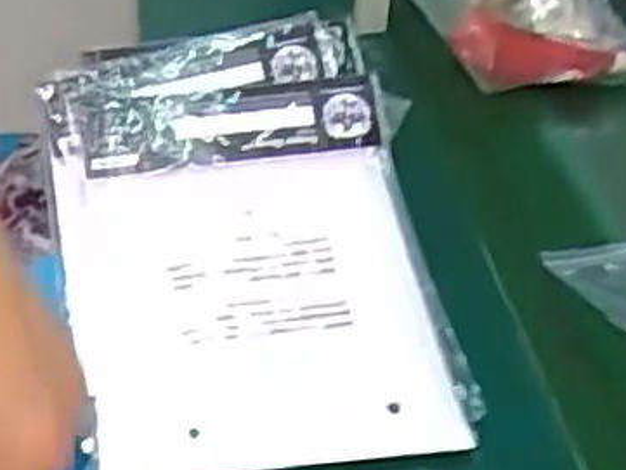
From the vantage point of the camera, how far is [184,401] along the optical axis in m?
0.977

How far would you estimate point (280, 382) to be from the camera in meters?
0.937

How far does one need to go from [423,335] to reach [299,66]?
1.087 feet

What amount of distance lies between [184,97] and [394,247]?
0.250 metres

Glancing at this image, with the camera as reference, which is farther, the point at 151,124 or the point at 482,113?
the point at 482,113

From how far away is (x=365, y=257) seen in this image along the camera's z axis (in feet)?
3.149

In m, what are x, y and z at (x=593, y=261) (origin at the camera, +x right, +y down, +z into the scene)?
(0.267, 0.024, 1.037)

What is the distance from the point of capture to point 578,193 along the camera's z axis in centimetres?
127.5

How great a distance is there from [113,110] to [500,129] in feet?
1.610

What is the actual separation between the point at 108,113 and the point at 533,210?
1.746 feet

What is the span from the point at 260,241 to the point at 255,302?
61 millimetres

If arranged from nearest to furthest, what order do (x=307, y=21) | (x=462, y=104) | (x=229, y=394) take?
(x=229, y=394)
(x=307, y=21)
(x=462, y=104)

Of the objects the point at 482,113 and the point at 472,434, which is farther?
the point at 482,113

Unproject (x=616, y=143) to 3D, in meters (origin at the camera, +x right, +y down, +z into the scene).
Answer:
(0.359, -0.109, 1.284)

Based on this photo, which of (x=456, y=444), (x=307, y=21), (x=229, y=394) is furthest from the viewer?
(x=307, y=21)

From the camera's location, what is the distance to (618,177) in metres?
1.253

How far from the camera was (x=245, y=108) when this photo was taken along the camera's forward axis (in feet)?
3.378

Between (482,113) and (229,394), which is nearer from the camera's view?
(229,394)

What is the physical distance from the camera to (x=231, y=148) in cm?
101.4

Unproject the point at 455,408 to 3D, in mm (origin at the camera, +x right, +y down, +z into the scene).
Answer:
(112, 137, 858)

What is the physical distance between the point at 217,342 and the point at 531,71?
1.892 ft

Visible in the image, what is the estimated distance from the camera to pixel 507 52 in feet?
4.179

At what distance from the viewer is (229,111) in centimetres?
101.8
